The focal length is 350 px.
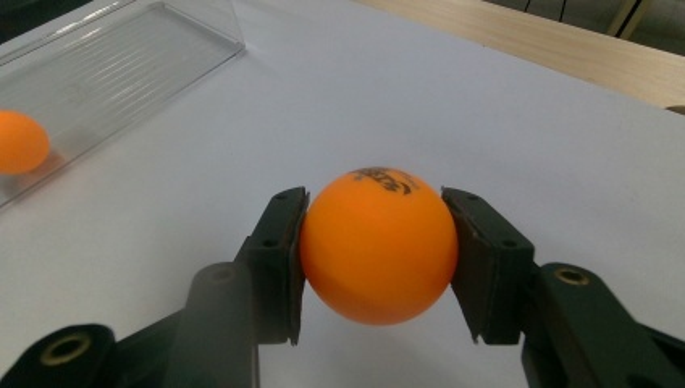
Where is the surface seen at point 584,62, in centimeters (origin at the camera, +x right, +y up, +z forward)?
(20.1, 10.9, 29.0)

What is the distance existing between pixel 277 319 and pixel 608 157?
218mm

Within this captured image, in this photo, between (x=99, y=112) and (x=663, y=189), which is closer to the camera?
(x=663, y=189)

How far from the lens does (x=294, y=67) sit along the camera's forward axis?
0.286 metres

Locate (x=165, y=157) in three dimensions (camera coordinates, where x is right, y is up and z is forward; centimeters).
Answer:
(-12.1, 2.5, 24.1)

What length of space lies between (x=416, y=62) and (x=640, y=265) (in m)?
0.194

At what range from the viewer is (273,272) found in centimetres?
7.3

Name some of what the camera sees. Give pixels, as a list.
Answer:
- ball [378, 246]

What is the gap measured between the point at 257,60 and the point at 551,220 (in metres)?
0.248

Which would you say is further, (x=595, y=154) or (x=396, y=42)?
(x=396, y=42)

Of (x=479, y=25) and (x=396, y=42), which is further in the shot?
(x=479, y=25)

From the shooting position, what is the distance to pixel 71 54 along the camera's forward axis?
1.072ft

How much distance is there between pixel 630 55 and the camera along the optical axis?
289mm

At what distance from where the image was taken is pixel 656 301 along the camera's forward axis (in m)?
0.157

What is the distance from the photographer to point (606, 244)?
0.174 metres

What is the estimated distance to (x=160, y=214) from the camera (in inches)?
8.38

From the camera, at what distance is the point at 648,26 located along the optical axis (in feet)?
3.837

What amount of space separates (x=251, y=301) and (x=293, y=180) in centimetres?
15.9
